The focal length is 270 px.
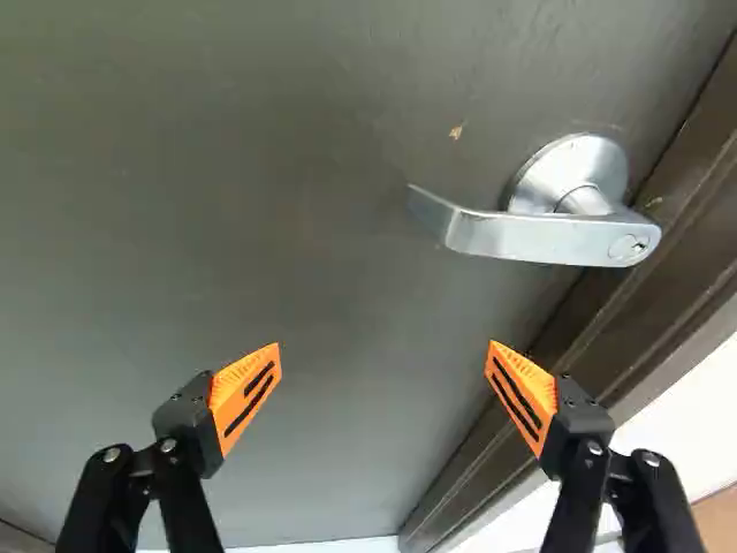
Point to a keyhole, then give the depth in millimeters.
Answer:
(630, 247), 150 millimeters

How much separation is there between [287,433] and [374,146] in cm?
36.7

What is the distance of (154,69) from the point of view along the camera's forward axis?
13.9 centimetres

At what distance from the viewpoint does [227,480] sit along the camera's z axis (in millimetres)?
442

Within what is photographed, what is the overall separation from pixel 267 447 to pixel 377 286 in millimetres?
314

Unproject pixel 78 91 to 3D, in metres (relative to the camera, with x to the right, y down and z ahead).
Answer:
(-0.160, -0.105, 0.140)

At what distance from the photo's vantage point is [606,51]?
0.152m

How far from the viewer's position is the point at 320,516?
0.596m

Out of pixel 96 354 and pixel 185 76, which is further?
pixel 96 354

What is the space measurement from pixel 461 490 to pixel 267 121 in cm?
56.4

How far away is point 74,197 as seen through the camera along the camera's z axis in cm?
17.1

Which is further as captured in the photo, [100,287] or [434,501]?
[434,501]

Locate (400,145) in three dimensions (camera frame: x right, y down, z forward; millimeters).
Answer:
(14, -90, 173)

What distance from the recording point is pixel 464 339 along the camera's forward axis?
0.288m

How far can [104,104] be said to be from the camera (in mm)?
144

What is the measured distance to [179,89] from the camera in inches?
5.70

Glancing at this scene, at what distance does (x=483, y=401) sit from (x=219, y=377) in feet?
1.104

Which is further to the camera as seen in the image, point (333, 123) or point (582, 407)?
point (333, 123)

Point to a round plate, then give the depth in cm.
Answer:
(571,166), 18.0 cm
